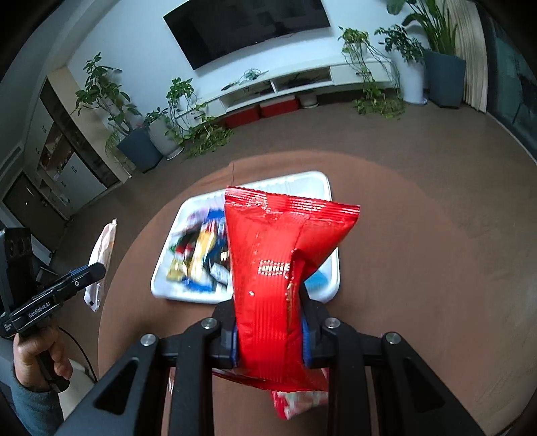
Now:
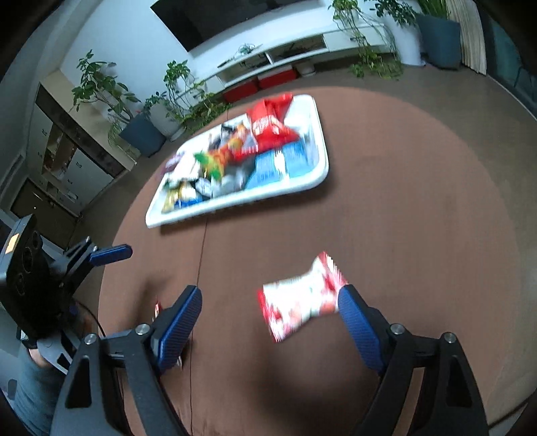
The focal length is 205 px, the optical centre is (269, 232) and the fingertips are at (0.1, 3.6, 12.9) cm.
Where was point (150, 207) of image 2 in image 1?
[155, 273]
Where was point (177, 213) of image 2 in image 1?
[186, 293]
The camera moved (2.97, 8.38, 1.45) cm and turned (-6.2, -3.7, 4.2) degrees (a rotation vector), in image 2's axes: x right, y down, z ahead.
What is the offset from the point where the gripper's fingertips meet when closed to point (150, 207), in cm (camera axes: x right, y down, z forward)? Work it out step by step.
Same point in image 1: (155, 273)
Lens distortion: too large to triangulate
Estimated depth ≈ 28.3 cm
Right of the camera ≈ -18.7 cm
Down from the camera ≈ -4.0 cm
From the fingertips = (right, down, depth) - fingertips = (-18.7, -4.0, 28.3) - (0.1, 3.6, 12.9) = (-18.8, -7.6, 15.4) cm
Is that point where the fingertips would close? no
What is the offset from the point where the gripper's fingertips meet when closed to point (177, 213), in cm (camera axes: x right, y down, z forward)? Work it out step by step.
Same point in image 1: (186, 293)
Lens distortion: too large to triangulate
Estimated depth ≈ 26.0 cm
Right of the camera ≈ -12.6 cm
Down from the camera ≈ -2.7 cm
From the fingertips = (right, down, depth) - fingertips = (-12.6, -2.7, 26.0) - (0.1, 3.6, 12.9) = (-12.7, -6.3, 13.1) cm
Is that point where the fingertips would close? no
